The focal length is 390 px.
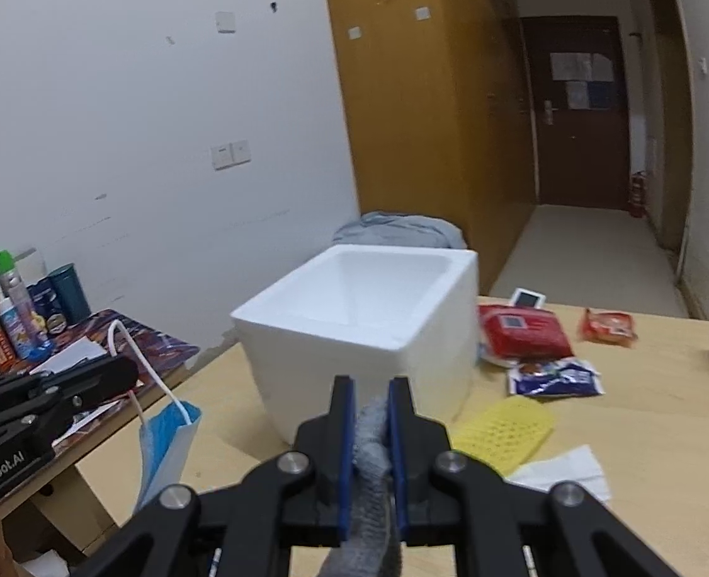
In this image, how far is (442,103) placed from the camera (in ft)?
5.078

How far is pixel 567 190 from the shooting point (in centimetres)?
354.7

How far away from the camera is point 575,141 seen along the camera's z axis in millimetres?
3277

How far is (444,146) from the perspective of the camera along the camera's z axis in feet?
5.365

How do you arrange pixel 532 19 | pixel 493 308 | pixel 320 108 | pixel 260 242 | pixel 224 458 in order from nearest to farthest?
pixel 224 458
pixel 493 308
pixel 260 242
pixel 320 108
pixel 532 19

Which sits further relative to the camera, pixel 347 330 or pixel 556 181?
pixel 556 181

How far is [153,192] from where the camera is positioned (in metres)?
1.073

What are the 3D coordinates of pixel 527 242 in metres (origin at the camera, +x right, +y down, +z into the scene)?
(1.372, -0.367, 2.844)

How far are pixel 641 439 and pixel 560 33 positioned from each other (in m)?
4.123

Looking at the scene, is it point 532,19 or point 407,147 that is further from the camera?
point 532,19

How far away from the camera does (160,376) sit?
55.1cm

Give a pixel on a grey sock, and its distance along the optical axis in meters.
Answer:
(362, 571), 0.083 meters

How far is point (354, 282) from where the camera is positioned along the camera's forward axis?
450mm

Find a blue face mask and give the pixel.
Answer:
[167, 441]

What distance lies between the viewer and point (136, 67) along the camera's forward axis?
3.028ft

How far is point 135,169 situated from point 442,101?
127.9cm

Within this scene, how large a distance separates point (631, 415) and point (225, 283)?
4.271ft

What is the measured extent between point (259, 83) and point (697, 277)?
7.771ft

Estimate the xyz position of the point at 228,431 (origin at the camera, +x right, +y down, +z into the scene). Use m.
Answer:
(-0.154, 0.172, 0.428)
